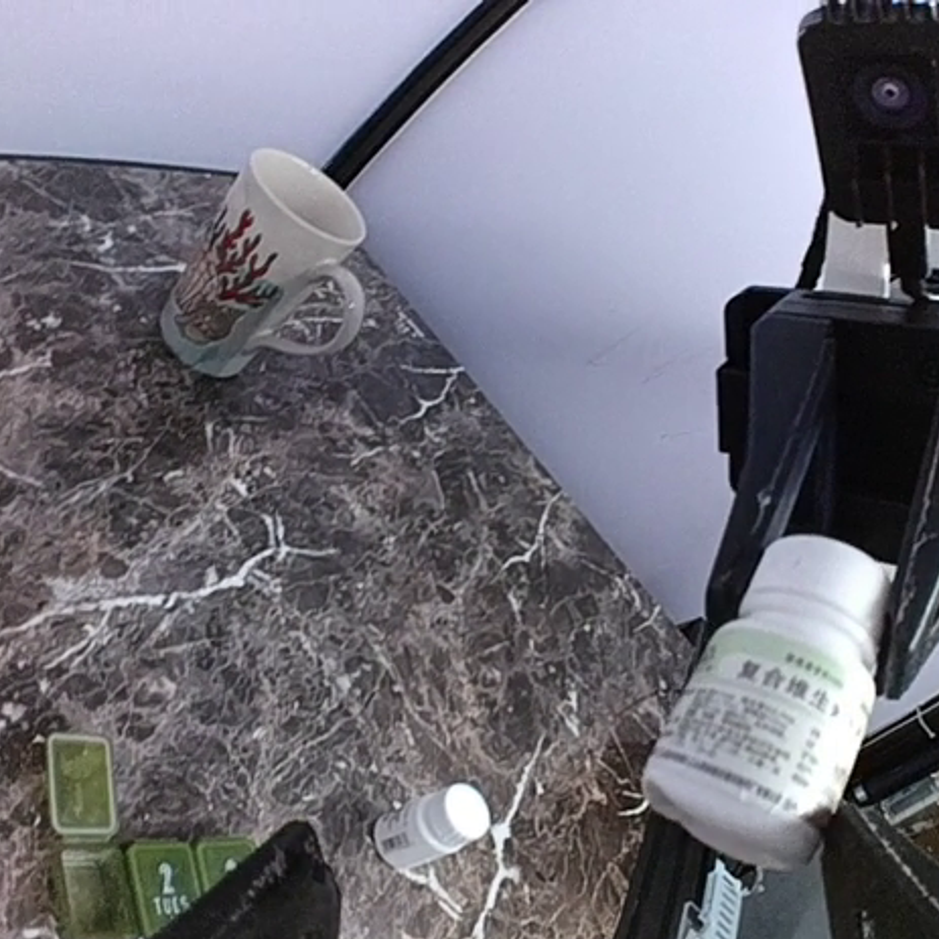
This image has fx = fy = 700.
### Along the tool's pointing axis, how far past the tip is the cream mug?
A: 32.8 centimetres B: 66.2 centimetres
A

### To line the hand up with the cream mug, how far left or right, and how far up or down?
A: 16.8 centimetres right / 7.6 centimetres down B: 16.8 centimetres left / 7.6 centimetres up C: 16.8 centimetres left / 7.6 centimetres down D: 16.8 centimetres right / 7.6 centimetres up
B

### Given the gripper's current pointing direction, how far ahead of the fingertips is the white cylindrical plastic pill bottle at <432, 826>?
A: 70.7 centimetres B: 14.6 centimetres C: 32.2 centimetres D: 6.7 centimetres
B

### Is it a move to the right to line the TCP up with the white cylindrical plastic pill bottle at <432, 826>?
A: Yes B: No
B

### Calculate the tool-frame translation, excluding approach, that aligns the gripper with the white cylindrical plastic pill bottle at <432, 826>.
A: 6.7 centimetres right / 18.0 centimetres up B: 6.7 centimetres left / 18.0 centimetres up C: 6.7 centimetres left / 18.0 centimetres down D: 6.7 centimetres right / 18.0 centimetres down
C

